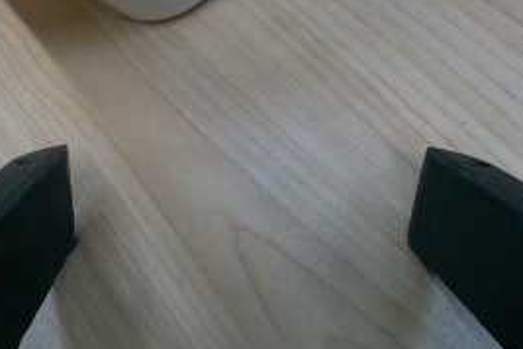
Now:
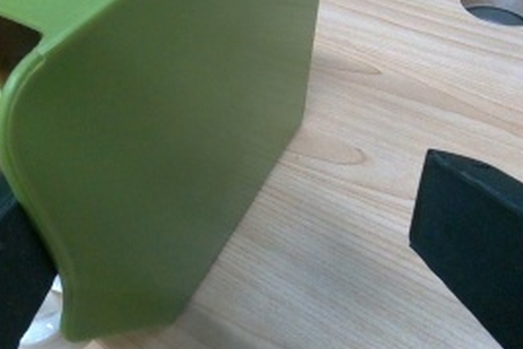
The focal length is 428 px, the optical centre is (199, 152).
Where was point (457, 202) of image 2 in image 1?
on the gripper
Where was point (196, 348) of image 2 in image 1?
out of view
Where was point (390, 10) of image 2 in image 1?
out of view
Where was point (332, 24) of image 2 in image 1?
out of view
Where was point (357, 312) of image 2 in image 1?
out of view
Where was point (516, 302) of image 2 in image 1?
on the gripper
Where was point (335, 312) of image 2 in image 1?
out of view
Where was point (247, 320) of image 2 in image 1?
out of view
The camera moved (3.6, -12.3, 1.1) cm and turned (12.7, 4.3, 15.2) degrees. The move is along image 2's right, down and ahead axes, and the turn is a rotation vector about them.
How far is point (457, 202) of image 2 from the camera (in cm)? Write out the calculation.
Match in image 1: it moves with the camera, so can't triangulate
Estimated depth ≈ 7.8 cm
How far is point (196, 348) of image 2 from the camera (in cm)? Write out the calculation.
Match in image 1: out of view, so can't triangulate
Estimated depth ≈ 15.5 cm
